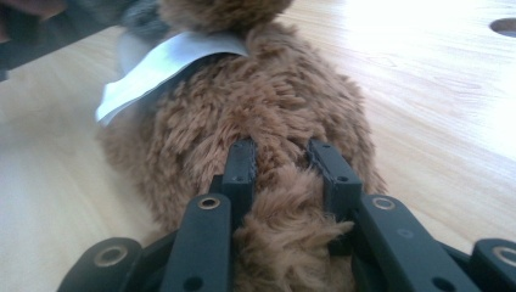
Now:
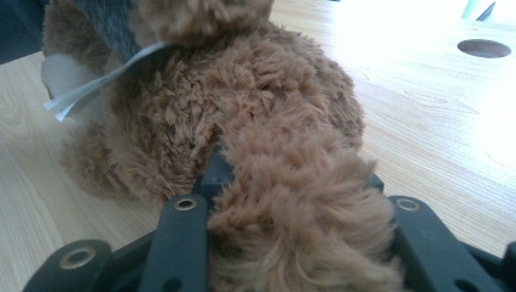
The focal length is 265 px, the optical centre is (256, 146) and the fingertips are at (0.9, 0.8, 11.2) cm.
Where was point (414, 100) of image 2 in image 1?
[445, 86]
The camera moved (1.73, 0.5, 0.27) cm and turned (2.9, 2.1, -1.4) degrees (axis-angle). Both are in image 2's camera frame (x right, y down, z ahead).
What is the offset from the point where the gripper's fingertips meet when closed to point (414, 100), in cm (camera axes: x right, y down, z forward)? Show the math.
Same point in image 1: (445, 86)
Lens distortion: small
Corrected for the turn = (445, 86) rotated by (-2.9, -2.1, 1.4) degrees = (430, 106)
Shift in x = 430 - 414 = 16 px
Pixels from centre = 430 - 256 = 174 px
Depth = (focal length * move right - pixels from centre * move ahead) / shift = (265 * 1.73 - 174 * 0.27) / 16 = (458.45 - 46.98) / 16 = 411.47 / 16 = 25.7 cm
Right of the camera = (x - centre x) * depth / focal length = (414 - 256) * 25.7 / 265 = 15.3 cm
Down from the camera = (y - centre y) * depth / focal length = (100 - 146) * 25.7 / 265 = -4.5 cm
Offset = (right, down, depth) - fingertips = (15.3, -4.5, 25.7) - (0.9, 0.8, 11.2) = (14.4, -5.3, 14.5) cm
Is that point where the fingertips would close? no
